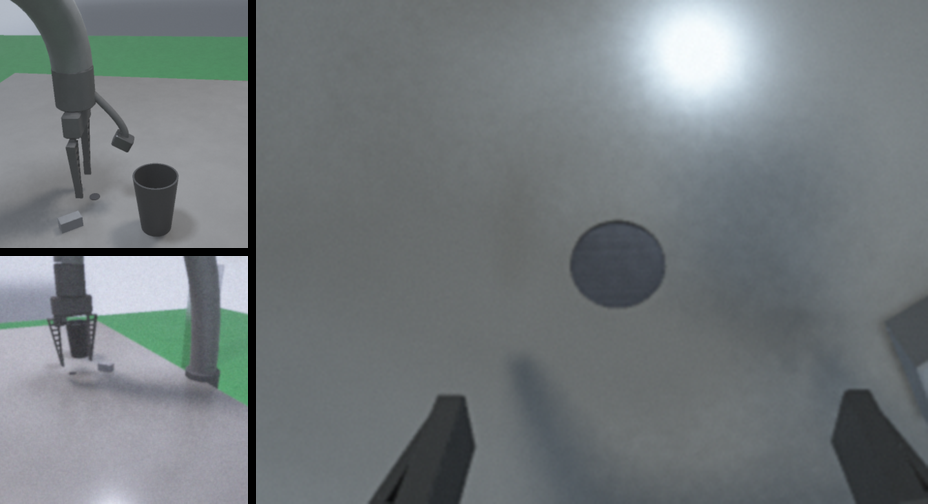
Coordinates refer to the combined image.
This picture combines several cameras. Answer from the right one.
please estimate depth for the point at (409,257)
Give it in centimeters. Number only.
13.2
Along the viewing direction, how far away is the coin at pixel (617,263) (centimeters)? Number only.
12.9
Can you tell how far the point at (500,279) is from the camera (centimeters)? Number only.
13.3
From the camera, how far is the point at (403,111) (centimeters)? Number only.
11.8
